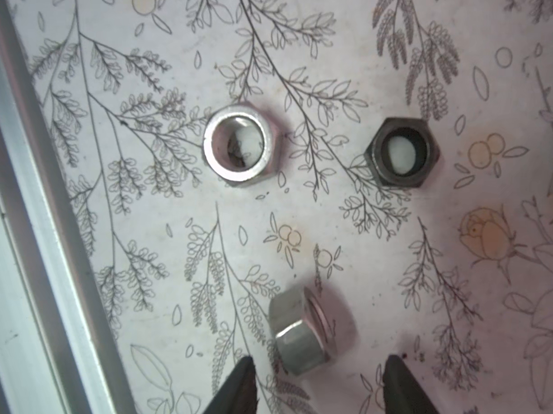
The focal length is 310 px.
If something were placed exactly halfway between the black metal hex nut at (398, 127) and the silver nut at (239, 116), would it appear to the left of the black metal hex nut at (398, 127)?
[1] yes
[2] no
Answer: [1]
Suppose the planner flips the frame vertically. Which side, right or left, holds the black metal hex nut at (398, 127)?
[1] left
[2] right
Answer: [2]
